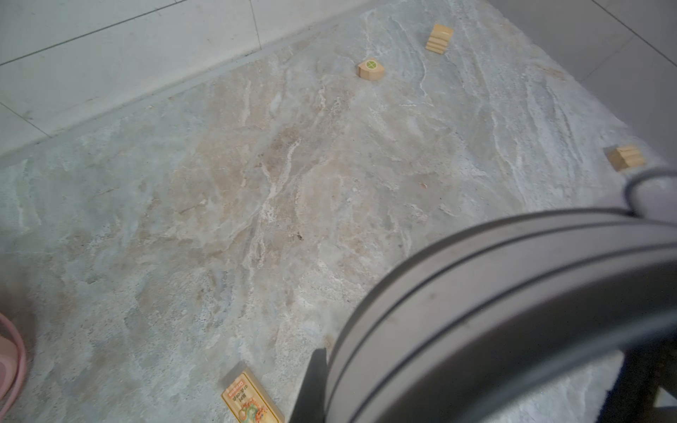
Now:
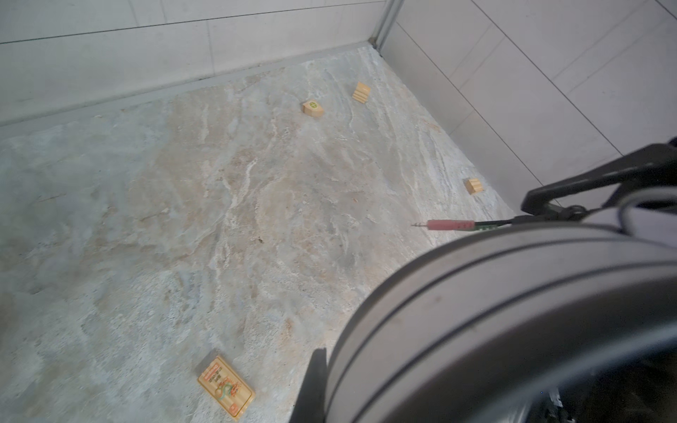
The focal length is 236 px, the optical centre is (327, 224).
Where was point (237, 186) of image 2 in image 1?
[277, 173]
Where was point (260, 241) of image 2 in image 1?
[299, 238]
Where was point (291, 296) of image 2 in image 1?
[332, 307]
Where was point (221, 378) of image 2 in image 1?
[246, 398]
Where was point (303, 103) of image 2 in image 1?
[358, 64]
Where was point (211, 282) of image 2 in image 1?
[244, 283]
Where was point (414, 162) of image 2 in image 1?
[517, 128]
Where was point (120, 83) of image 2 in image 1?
[169, 70]
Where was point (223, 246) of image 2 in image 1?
[258, 242]
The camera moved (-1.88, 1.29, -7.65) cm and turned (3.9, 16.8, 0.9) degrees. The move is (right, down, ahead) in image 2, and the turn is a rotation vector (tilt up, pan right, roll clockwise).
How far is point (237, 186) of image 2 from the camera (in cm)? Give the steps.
In image 1: (277, 173)
Lens distortion: small
With the camera's turn undone = (277, 173) rotated by (-3.9, -16.8, -0.9) degrees = (198, 186)
Disparity in x = 198 − 237 = -39 px
Pixels from centre = 198 − 327 = -129 px
Depth = (focal length × move right − pixels from centre × move ahead) ÷ disparity = (236 × (-1.88) − (-129) × (-7.65)) ÷ (-39) = (-443.68 − 986.85) ÷ (-39) = -1430.53 ÷ (-39) = 36.7 cm
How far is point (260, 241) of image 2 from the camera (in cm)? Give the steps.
In image 1: (299, 238)
Lens distortion: small
With the camera's turn undone = (299, 238) rotated by (-3.9, -16.8, -0.9) degrees = (224, 257)
Disparity in x = 224 − 260 = -36 px
Pixels from centre = 224 − 327 = -103 px
Depth = (focal length × move right − pixels from centre × move ahead) ÷ disparity = (236 × (-1.88) − (-103) × (-7.65)) ÷ (-36) = (-443.68 − 787.95) ÷ (-36) = -1231.63 ÷ (-36) = 34.2 cm
